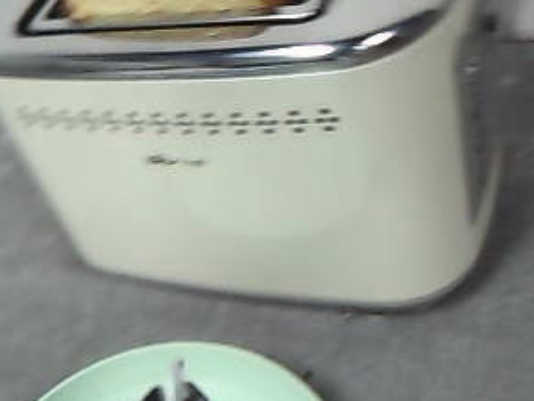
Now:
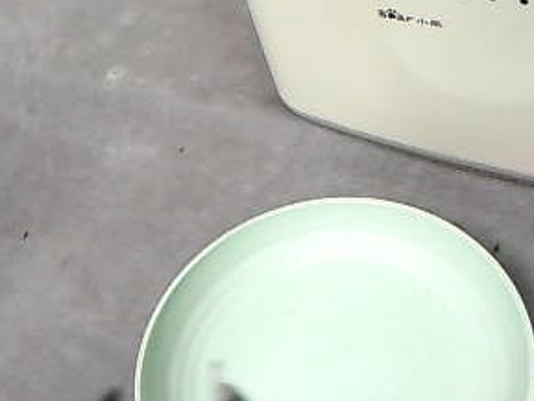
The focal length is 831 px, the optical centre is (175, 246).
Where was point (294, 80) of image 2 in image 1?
[90, 238]
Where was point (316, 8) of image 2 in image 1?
[90, 163]
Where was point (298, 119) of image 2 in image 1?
[105, 277]
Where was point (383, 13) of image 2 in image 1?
[150, 160]
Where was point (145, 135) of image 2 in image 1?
out of view
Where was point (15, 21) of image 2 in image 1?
out of view
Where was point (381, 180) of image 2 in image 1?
[191, 324]
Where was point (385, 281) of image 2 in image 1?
out of view
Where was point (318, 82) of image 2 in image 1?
[112, 236]
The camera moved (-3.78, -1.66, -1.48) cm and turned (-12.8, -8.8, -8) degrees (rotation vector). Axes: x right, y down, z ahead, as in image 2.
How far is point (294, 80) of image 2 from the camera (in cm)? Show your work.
In image 1: (90, 238)
Lens distortion: small
With the camera's turn undone = (90, 238) rotated by (12.8, 8.8, 8) degrees = (233, 46)
Disparity in x = 233 - 294 = -61 px
Pixels from centre = 233 - 175 = 58 px
Depth = (focal length · move right - pixels from centre · move ahead) / disparity = (831 · (-3.78) - 58 · (-1.48)) / (-61) = (-3141.18 - (-85.84)) / (-61) = -3055.34 / (-61) = 50.1 cm
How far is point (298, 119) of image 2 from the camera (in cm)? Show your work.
In image 1: (105, 277)
Lens distortion: small
With the camera's turn undone = (105, 277) rotated by (12.8, 8.8, 8) degrees = (242, 89)
Disparity in x = 242 - 298 = -56 px
Pixels from centre = 242 - 175 = 67 px
Depth = (focal length · move right - pixels from centre · move ahead) / disparity = (831 · (-3.78) - 67 · (-1.48)) / (-56) = (-3141.18 - (-99.16)) / (-56) = -3042.02 / (-56) = 54.3 cm
